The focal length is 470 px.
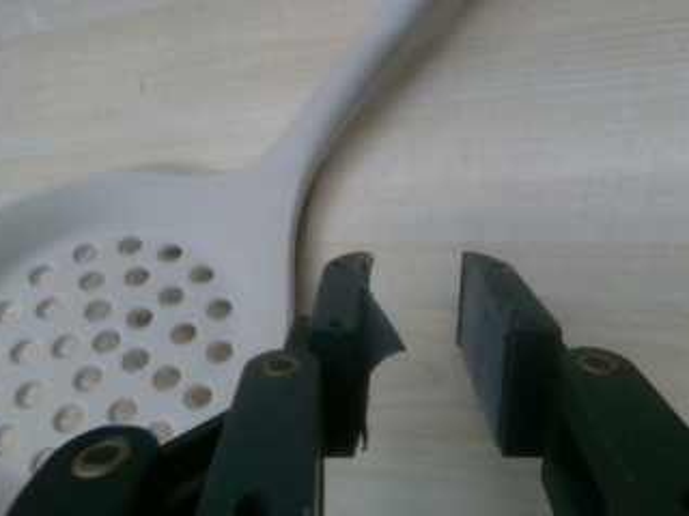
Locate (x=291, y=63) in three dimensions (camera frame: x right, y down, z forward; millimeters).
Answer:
(-20, -77, 185)

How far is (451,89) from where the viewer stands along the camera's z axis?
16.3 centimetres

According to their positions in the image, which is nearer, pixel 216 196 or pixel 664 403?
pixel 664 403

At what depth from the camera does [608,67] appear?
147 mm

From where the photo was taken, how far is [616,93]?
0.145m

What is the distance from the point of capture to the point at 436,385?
0.155 meters

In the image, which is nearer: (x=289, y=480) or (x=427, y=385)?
(x=289, y=480)

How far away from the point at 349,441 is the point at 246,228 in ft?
0.374

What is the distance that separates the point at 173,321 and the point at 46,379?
2.32 inches

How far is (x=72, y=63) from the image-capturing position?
0.221 meters

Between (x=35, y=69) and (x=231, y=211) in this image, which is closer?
(x=231, y=211)

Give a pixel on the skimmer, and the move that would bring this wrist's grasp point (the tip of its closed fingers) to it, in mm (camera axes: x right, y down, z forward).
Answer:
[119, 312], offset (-103, 15, 75)

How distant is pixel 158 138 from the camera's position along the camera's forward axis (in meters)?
0.202

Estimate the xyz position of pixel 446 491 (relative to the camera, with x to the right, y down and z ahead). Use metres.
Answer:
(0.034, 0.076, 0.151)

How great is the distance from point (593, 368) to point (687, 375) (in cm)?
9.2

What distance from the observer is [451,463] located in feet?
0.496

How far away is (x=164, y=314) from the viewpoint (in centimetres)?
18.2

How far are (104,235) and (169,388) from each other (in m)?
0.069
